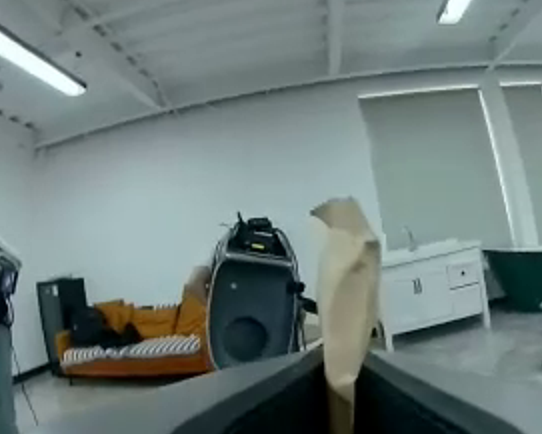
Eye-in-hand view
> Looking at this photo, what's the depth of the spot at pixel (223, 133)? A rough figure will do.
~306cm
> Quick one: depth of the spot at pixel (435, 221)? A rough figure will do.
~271cm
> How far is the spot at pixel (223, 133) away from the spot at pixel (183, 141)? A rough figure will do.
~44cm
